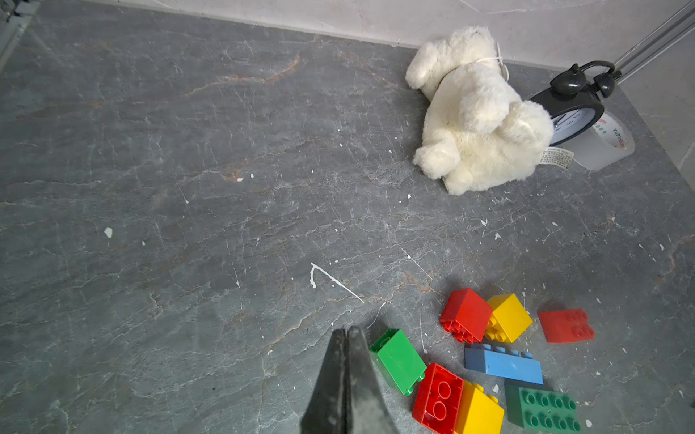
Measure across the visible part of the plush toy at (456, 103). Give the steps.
Real span ≈ 22.5 cm
Edge pixels: (418, 50), (511, 180)
Span in the image = √((511 − 418)² + (180 − 50)²) = 160 px
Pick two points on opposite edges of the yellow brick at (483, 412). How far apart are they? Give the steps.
Real span ≈ 4.1 cm
Edge pixels: (459, 407), (503, 416)
Span in the image = √((503 − 459)² + (416 − 407)²) = 45 px
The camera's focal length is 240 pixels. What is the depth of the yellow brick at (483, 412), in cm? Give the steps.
Depth = focal length × real span / span in the image = 240 × 4.1 / 45 = 21.9 cm
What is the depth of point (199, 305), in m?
0.234
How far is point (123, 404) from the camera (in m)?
0.197
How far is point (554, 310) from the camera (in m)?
0.310
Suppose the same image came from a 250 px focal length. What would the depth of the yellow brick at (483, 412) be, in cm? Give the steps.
Depth = focal length × real span / span in the image = 250 × 4.1 / 45 = 22.8 cm
